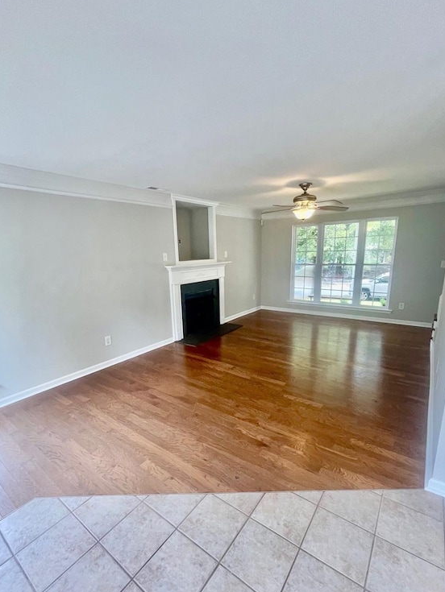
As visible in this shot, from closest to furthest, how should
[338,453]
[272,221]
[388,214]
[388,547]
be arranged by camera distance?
[388,547] < [338,453] < [388,214] < [272,221]

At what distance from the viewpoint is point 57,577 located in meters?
1.26

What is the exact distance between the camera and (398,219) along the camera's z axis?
5.33 metres

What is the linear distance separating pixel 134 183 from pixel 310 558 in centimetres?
387

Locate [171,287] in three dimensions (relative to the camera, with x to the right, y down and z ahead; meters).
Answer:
(-0.83, -0.11, 4.58)

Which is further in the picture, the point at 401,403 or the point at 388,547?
the point at 401,403

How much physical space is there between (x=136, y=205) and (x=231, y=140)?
208 cm

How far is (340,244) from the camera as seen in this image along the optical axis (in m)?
6.00

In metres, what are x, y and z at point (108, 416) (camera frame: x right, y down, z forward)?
(-1.08, 1.15, 2.58)

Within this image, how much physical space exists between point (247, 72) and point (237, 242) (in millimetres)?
4675

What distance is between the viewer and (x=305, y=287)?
6.53 metres

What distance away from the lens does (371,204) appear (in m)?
5.53

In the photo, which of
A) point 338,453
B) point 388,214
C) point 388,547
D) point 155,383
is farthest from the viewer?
point 388,214

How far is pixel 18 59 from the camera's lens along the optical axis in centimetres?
131

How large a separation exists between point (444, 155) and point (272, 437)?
3.11 m

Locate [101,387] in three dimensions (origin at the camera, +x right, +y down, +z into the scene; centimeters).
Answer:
(-138, 106, 314)

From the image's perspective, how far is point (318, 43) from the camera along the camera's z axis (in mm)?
1279

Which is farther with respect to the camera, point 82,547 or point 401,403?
point 401,403

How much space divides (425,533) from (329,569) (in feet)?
1.95

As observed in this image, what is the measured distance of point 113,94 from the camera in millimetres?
1622

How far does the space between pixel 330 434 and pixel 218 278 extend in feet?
12.2

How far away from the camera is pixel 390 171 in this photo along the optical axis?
3.43 m

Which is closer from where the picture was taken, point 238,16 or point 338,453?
point 238,16
